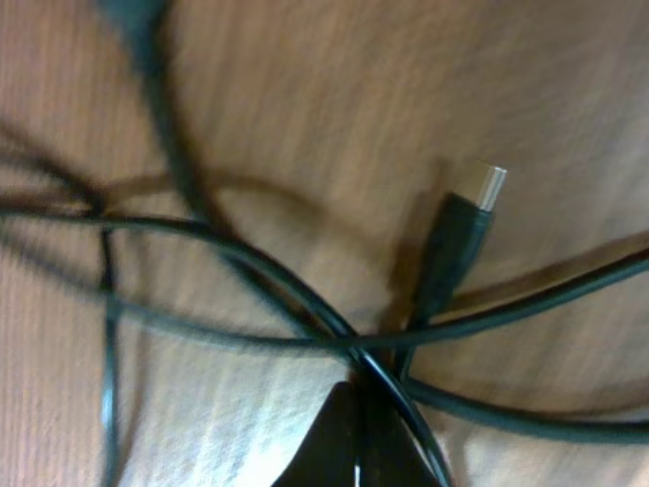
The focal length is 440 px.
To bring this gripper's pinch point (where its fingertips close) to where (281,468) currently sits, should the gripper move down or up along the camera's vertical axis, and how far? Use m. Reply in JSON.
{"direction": "down", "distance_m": 0.020}

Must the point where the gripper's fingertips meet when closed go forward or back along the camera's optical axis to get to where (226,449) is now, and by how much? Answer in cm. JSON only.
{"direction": "forward", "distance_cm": 1.8}

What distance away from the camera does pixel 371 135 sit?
8.8cm

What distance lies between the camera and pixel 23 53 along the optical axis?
11.3cm

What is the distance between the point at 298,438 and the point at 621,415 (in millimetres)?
69

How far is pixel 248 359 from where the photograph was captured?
0.106m

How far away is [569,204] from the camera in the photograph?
0.077m

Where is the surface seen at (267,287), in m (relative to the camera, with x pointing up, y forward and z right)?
(-0.010, 0.098, -0.012)

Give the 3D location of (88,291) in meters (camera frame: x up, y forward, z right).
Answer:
(-0.012, 0.119, -0.061)

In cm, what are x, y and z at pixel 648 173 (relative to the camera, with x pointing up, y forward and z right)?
(1.2, 7.2, 5.7)

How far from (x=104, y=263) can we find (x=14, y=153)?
0.037 m

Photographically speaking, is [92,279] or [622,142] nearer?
[622,142]

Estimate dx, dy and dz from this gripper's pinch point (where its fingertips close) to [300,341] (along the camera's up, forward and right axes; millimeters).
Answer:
(14, 0, -13)

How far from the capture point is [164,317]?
0.112 m

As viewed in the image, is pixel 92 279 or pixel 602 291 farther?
pixel 92 279

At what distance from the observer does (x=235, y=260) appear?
0.326ft

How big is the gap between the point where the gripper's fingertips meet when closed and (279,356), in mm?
22

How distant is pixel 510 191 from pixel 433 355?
0.037m

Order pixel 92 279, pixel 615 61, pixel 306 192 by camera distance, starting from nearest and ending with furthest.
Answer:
pixel 615 61 → pixel 306 192 → pixel 92 279

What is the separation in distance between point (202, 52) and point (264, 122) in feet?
0.069

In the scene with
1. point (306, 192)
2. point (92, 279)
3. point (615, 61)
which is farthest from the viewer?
point (92, 279)

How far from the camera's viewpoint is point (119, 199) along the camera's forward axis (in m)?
0.111

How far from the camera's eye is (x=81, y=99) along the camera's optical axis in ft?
0.360

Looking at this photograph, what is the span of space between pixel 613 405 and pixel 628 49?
0.066 meters

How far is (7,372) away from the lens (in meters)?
0.134

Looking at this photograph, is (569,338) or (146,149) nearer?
(569,338)
